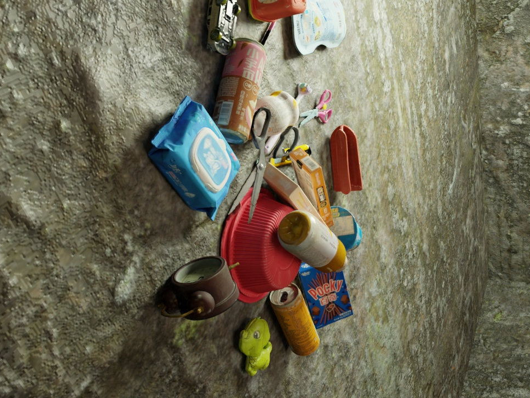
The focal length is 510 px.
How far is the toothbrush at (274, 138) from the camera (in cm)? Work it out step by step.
Opposite edges: (299, 82), (266, 152)
Actual size parallel to the image plane ≈ 13.7 cm
Size in the image = √((299 − 266)² + (152 − 82)²) = 77 px
Depth = focal length × actual size / size in the image = 510 × 13.7 / 77 = 90.7 cm
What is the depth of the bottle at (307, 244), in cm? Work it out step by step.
Opposite edges: (280, 221), (345, 265)
Actual size parallel to the image plane ≈ 12.9 cm
Size in the image = √((345 − 280)² + (265 − 221)²) = 78 px
Depth = focal length × actual size / size in the image = 510 × 12.9 / 78 = 84.3 cm
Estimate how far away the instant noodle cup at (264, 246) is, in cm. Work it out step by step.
Opposite edges: (250, 187), (250, 302)
Actual size parallel to the image plane ≈ 18.9 cm
Size in the image = 302 − 187 = 115 px
Depth = focal length × actual size / size in the image = 510 × 18.9 / 115 = 83.8 cm
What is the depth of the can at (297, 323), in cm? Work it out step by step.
Opposite edges: (280, 288), (310, 354)
Actual size parallel to the image plane ≈ 13.1 cm
Size in the image = √((310 − 280)² + (354 − 288)²) = 72 px
Depth = focal length × actual size / size in the image = 510 × 13.1 / 72 = 92.8 cm
